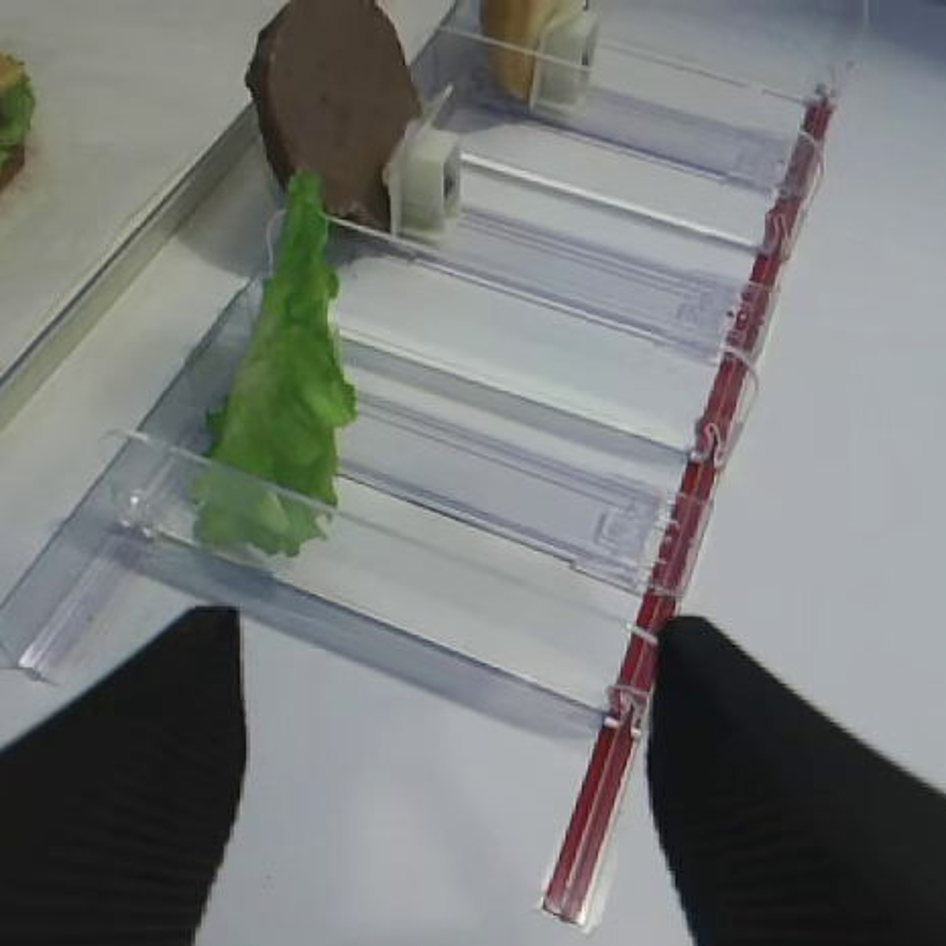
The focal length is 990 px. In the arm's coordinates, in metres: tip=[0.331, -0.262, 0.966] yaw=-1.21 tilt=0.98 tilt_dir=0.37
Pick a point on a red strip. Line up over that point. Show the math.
Red strip: at (574, 873)
Spot straight below the gripper: (460, 915)
Gap right in the picture ≈ 0.031 m
Gap up in the picture ≈ 0.011 m
Picture right, in the arm's axes = (cos(yaw), sin(yaw)) = (cos(-1.21), sin(-1.21)) = (0.353, -0.936)
Picture up, in the arm's axes = (-sin(yaw), cos(yaw)) = (0.936, 0.353)
Move = gap right × picture right + gap up × picture up = 0.031 × (0.353, -0.936) + 0.011 × (0.936, 0.353) = (0.021, -0.025) m
New position = tip + move = (0.331, -0.262) + (0.021, -0.025) = (0.352, -0.287) m
Distance to move = √(0.021² + (-0.025)²) = 0.033 m
Lined up before moving (within 0.02 m)? 0.033 ≥ 0.02, so no
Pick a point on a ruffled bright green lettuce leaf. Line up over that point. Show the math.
Ruffled bright green lettuce leaf: at (289, 401)
Spot straight below the gripper: (460, 915)
Gap right in the picture ≈ -0.048 m
Gap up in the picture ≈ 0.117 m
Picture right, in the arm's axes = (cos(yaw), sin(yaw)) = (cos(-1.21), sin(-1.21)) = (0.353, -0.936)
Picture up, in the arm's axes = (-sin(yaw), cos(yaw)) = (0.936, 0.353)
Move = gap right × picture right + gap up × picture up = -0.048 × (0.353, -0.936) + 0.117 × (0.936, 0.353) = (0.093, 0.086) m
New position = tip + move = (0.331, -0.262) + (0.093, 0.086) = (0.424, -0.176) m
Distance to move = √(0.093² + 0.086²) = 0.127 m
Lined up before moving (within 0.02 m)? 0.127 ≥ 0.02, so no
